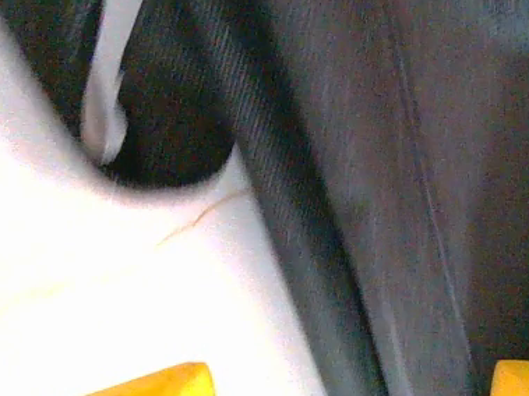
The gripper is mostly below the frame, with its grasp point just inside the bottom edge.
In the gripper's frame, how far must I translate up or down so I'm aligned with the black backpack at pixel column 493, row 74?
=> The up/down offset of the black backpack at pixel column 493, row 74 from the tool axis, in the end effector's frame, is 3.2 centimetres up.
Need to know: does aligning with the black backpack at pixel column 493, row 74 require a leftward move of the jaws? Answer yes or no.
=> No
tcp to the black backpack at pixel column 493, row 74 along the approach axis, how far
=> The approach depth from the fingertips to the black backpack at pixel column 493, row 74 is about 8.0 centimetres.
